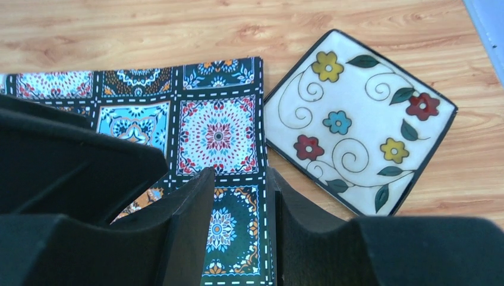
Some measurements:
how far from the patterned placemat at (184,109) are the gripper tips right now
Report lengths in centimetres. Round it. Reply in plain English.
Measured at the fingertips, my distance to the patterned placemat at (184,109) is 22 cm.
